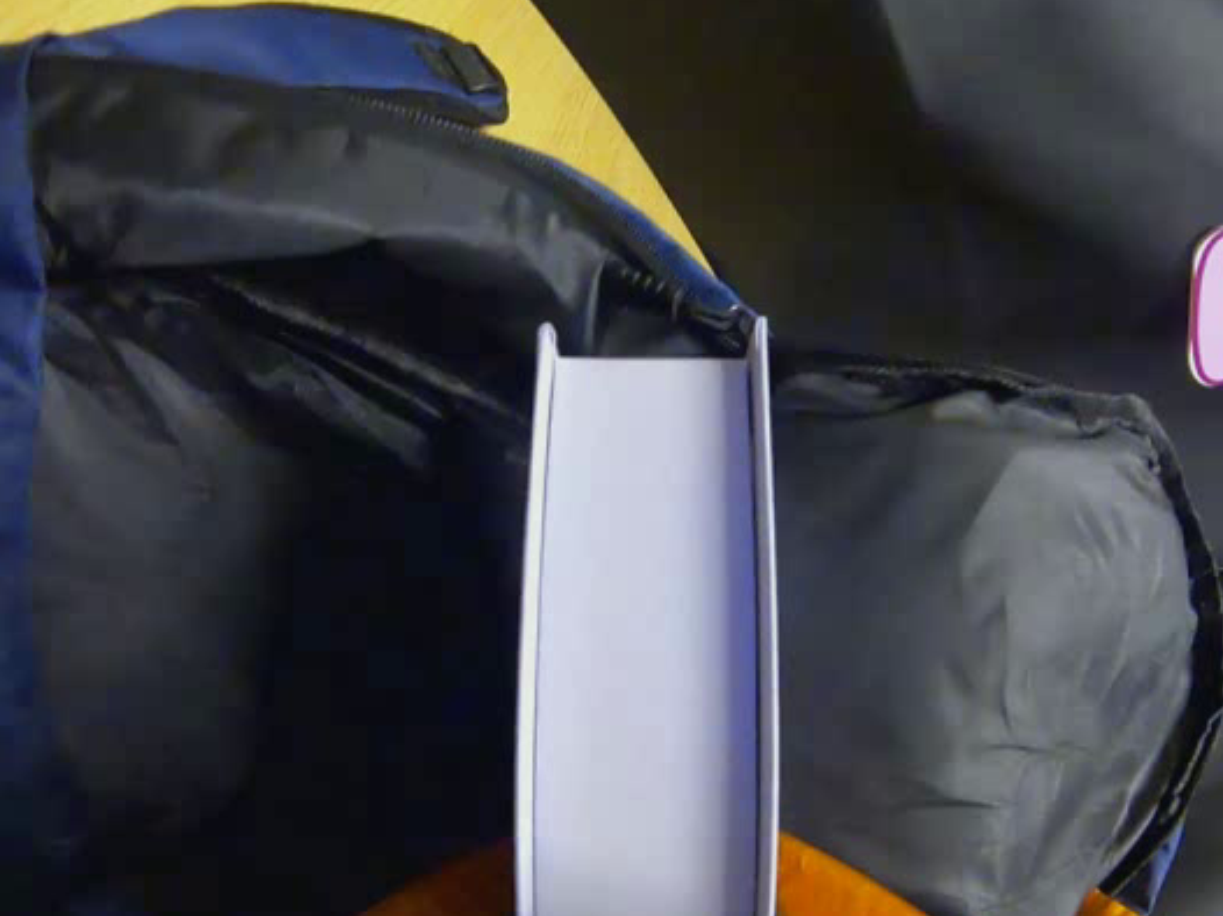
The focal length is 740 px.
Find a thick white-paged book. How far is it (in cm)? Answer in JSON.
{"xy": [649, 598], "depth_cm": 10.8}
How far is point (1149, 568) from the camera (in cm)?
18.7
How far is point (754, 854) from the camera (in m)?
0.096
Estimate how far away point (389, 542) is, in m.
0.162
